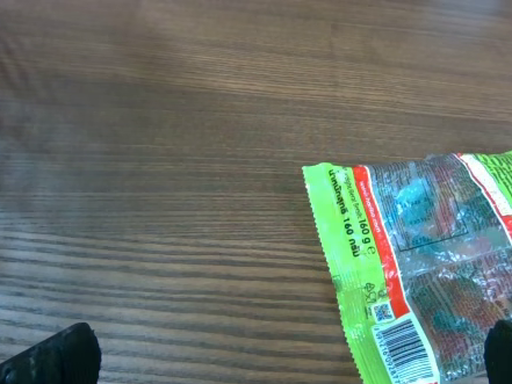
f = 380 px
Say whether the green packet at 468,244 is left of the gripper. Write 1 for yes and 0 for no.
0
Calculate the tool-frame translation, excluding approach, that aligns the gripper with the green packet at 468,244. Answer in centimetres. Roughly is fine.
In the end effector's frame, pointing the fingers straight at the green packet at 468,244 calls for a shift of 10 centimetres to the right and 4 centimetres down.
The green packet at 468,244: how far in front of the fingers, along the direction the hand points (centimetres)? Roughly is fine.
Along the tool axis, the green packet at 468,244 sits beyond the tool tip by 11 centimetres.
